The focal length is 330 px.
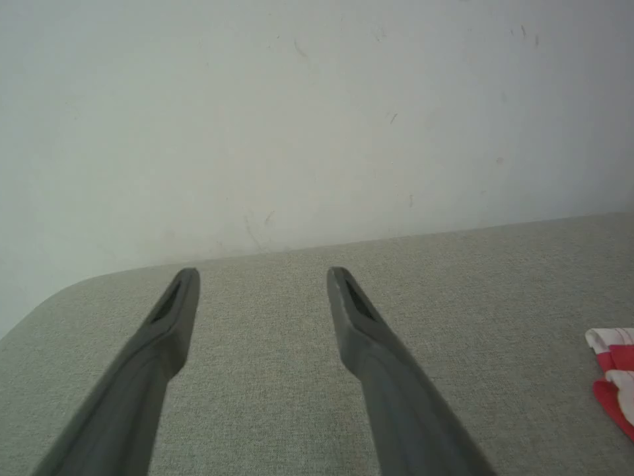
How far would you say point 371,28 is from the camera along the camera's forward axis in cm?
38.9

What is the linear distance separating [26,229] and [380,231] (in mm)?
604

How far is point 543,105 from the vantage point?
456 mm

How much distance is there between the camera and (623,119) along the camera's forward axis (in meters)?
0.47

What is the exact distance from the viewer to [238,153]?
45.6cm

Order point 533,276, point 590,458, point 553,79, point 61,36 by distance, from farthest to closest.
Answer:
point 553,79
point 61,36
point 533,276
point 590,458

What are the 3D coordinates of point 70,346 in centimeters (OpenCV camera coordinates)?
(-24.5, 10.9, 29.4)

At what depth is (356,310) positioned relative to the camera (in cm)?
8.7

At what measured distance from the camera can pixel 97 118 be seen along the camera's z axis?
0.41 meters

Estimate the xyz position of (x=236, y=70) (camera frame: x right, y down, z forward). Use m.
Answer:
(-0.103, -0.215, 0.399)

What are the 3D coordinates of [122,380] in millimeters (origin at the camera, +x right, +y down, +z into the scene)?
(-41, 30, 64)

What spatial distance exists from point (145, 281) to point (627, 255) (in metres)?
0.50

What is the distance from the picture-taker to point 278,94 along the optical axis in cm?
41.9

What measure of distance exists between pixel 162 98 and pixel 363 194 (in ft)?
1.05

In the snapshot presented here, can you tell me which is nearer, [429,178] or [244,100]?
[244,100]

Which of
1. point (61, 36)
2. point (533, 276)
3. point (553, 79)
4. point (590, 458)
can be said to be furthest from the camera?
point (553, 79)

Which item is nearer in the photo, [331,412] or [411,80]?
[331,412]

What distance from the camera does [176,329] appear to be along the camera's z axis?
81 millimetres

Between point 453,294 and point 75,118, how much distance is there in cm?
51.6

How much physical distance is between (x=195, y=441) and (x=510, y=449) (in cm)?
17.9

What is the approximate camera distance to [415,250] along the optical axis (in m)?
0.37

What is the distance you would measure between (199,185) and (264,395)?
35.0cm
